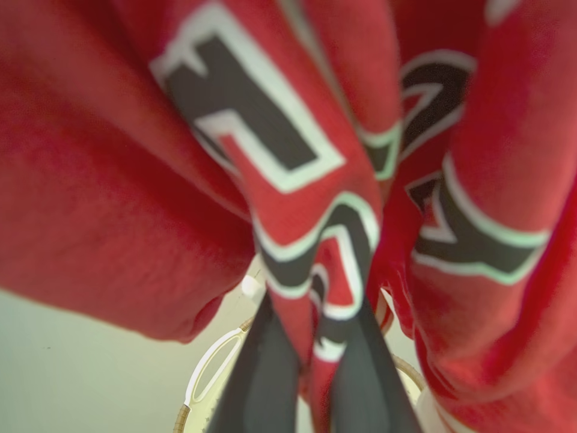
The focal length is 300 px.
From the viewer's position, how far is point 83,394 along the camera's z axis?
59.9 cm

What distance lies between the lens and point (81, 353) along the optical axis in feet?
2.208

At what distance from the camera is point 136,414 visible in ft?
1.787

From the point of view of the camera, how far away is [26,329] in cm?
76.6

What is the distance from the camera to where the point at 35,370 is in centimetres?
66.7
